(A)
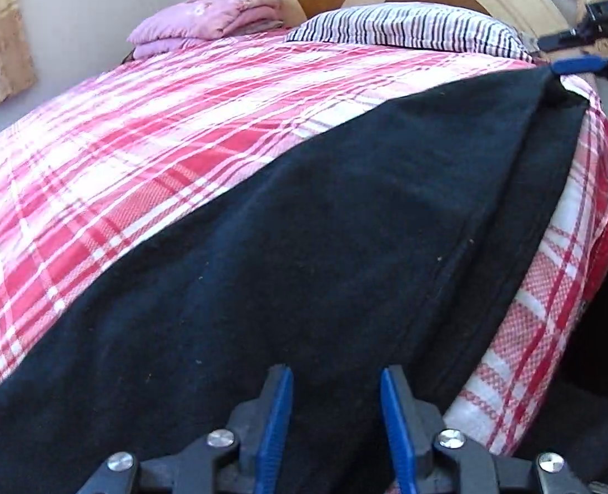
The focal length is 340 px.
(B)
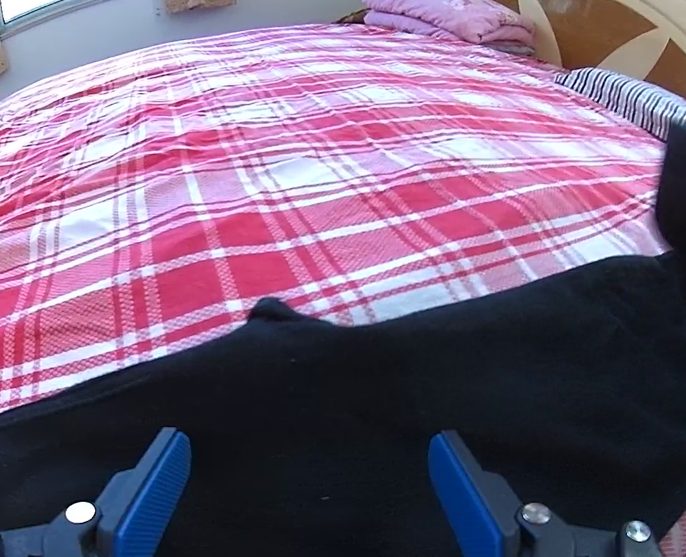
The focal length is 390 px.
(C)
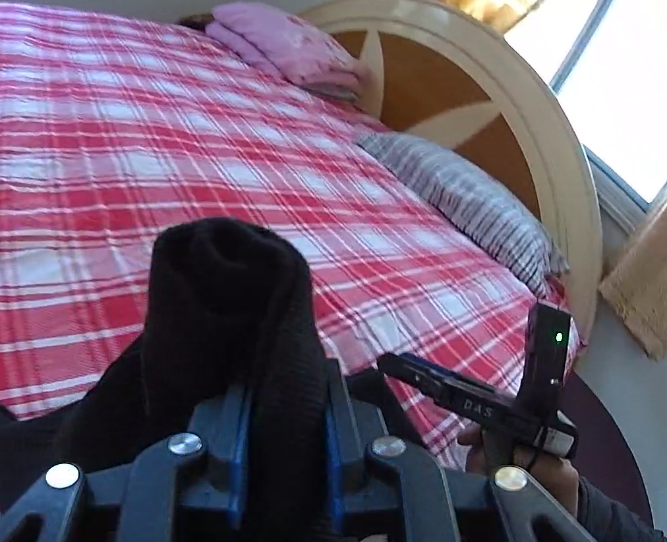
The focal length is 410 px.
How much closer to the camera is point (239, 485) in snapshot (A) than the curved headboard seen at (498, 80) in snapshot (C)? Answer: 1077 mm
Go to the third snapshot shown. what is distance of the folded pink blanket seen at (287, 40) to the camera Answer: 1194 mm
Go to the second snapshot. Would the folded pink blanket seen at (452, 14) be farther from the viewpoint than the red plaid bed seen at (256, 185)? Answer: yes
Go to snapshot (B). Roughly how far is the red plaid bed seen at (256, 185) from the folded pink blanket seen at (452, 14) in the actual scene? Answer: 1196 mm
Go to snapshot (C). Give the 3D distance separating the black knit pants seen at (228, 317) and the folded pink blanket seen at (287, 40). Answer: 1341 mm
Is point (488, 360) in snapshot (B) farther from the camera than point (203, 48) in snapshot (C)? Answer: no
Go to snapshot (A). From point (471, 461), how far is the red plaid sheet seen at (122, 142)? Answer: 416 mm
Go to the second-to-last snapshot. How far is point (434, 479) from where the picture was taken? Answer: 98 mm
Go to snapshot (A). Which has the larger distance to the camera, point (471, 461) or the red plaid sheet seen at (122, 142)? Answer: the red plaid sheet seen at (122, 142)
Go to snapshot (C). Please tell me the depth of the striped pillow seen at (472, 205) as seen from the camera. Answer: 934 mm
